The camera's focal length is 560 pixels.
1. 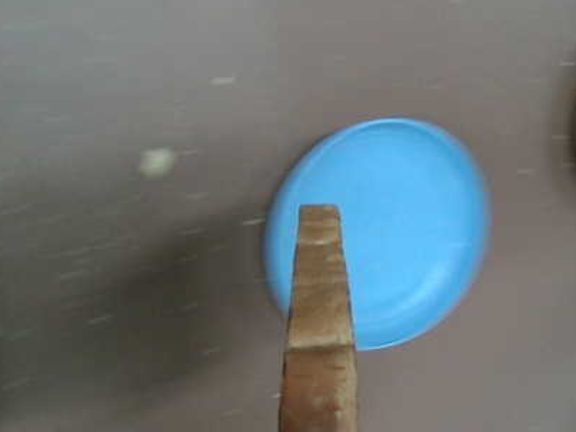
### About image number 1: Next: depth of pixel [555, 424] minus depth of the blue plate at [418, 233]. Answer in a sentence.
Taking the blue plate at [418, 233] as the reference, pixel [555, 424] is farther away by 12.4 cm.

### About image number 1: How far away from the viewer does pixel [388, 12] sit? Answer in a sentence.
The scene depth at pixel [388, 12] is 44.4 cm.

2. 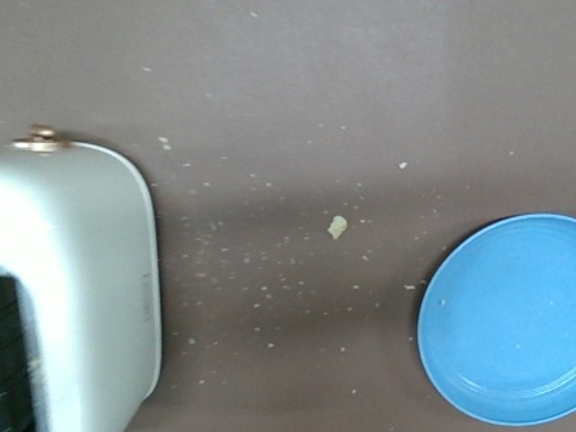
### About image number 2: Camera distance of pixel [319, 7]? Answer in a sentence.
Judging by eye, pixel [319, 7] is 44.2 cm from the camera.

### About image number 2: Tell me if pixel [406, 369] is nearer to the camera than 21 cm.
No

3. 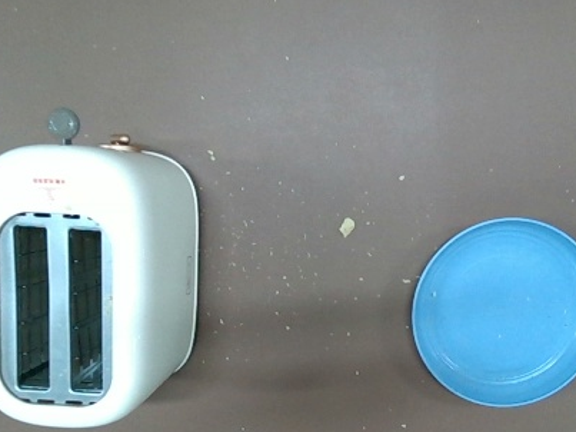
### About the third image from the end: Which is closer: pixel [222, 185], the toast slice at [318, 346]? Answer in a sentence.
Checking pixel [222, 185] against the toast slice at [318, 346], the one with less depth is the toast slice at [318, 346].

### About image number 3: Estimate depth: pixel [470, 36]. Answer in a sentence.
Looking through the camera, pixel [470, 36] is about 55.1 cm away.

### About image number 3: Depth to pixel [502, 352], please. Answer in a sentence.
Looking through the camera, pixel [502, 352] is about 55.9 cm away.

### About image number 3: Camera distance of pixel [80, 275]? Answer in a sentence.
The camera sees pixel [80, 275] at a depth of 45.2 cm.

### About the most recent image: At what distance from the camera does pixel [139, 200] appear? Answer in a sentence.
In camera coordinates, pixel [139, 200] has a depth of 44.1 cm.

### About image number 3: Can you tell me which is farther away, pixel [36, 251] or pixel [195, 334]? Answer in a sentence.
Comparing pixel [36, 251] with pixel [195, 334], the object at greater depth is pixel [195, 334].

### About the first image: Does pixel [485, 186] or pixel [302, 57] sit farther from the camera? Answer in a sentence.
Of pixel [485, 186] and pixel [302, 57], the more remote from the camera is pixel [485, 186].

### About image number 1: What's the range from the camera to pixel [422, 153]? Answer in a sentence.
The depth of pixel [422, 153] is 47.0 cm.

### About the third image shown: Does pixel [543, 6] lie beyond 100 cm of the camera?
No

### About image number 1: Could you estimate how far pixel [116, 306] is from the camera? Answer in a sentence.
Along the camera's viewing axis, pixel [116, 306] is 42.9 cm out.

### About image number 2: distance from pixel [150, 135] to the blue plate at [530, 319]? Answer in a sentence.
The distance separating pixel [150, 135] and the blue plate at [530, 319] is roughly 36.5 cm.

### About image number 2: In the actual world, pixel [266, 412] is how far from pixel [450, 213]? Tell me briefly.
Straight-line distance, pixel [266, 412] to pixel [450, 213]: 25.0 cm.

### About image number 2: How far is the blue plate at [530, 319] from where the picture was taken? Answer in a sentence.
From where the picture was taken, the blue plate at [530, 319] is about 47.5 cm away.

